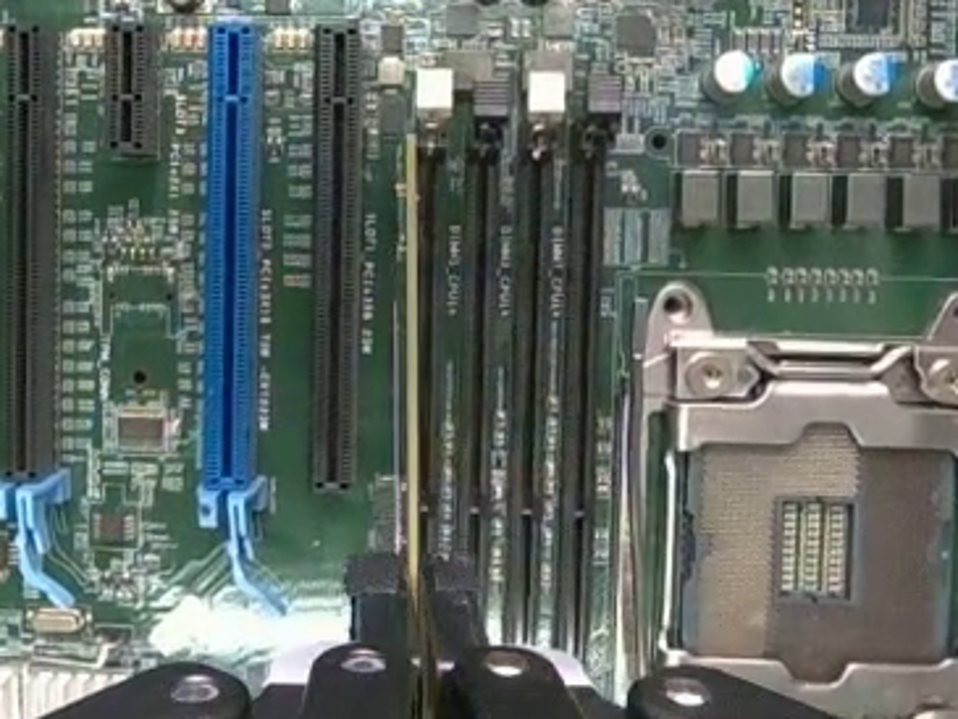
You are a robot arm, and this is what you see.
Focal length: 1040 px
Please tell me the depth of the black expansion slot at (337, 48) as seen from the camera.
0.202 m
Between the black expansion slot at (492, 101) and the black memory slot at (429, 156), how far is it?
0.020 m
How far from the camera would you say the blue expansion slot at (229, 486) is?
0.200 m
